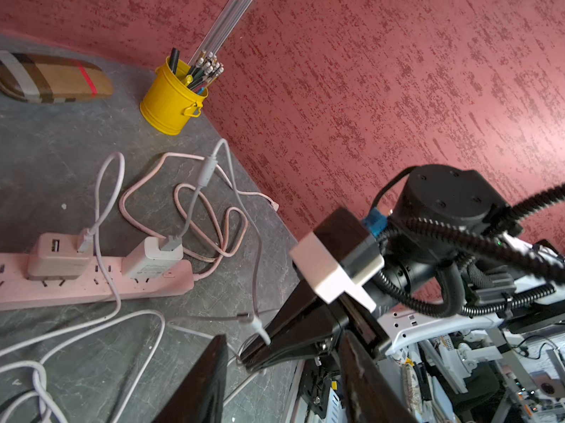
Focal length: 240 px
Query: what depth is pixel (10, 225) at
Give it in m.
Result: It's 0.259 metres away.
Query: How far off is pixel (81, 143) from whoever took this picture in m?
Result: 0.368 metres from the camera.
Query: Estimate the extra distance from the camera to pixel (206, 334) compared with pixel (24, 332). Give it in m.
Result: The gap is 0.133 metres.
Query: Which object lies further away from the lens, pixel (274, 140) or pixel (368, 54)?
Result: Pixel (274, 140), it's more distant.
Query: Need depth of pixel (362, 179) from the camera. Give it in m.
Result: That's 0.689 metres.
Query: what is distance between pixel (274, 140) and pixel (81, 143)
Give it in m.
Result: Best guess: 0.483 metres.
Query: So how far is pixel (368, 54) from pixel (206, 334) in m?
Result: Close to 0.682 metres.
